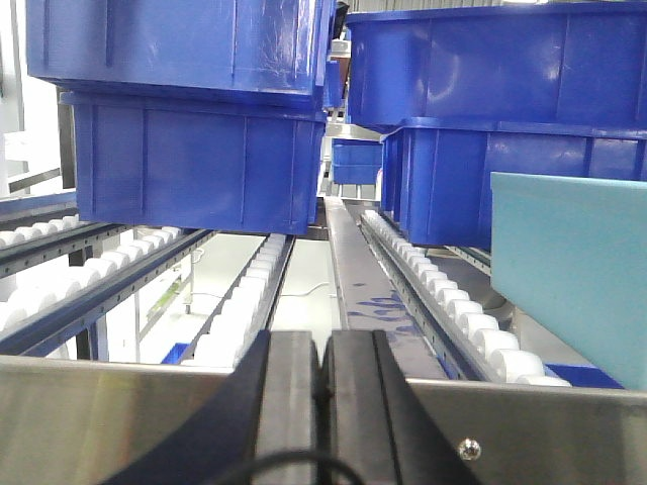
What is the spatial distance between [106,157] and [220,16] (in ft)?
0.833

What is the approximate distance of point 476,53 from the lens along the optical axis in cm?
72.5

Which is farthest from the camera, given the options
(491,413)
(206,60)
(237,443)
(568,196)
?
(206,60)

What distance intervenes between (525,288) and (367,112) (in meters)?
0.478

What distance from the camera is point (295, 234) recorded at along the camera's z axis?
0.709 meters

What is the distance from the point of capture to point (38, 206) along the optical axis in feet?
2.468

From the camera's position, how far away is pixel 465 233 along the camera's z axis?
65.6 cm

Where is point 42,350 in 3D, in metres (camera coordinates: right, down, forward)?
(-0.187, 0.091, 0.350)

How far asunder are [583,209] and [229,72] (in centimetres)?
37.5

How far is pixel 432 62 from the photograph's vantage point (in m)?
0.718

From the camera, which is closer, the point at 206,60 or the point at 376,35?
the point at 206,60

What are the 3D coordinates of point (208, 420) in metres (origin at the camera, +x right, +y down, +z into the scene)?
(-0.016, 0.031, 0.078)

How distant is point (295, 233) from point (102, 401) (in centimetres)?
49.9

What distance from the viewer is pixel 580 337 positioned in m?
0.307

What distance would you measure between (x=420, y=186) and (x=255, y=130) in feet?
0.751

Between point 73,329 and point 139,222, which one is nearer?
point 73,329

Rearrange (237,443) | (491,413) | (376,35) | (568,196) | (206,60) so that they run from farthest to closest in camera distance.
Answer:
(376,35) > (206,60) > (568,196) > (491,413) > (237,443)

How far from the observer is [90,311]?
1.371ft

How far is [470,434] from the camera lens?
196mm

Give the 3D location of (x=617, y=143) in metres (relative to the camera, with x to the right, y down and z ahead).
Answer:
(0.373, -0.093, 0.614)

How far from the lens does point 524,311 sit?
1.302 ft

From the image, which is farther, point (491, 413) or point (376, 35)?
point (376, 35)

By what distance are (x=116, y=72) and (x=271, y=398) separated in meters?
0.565
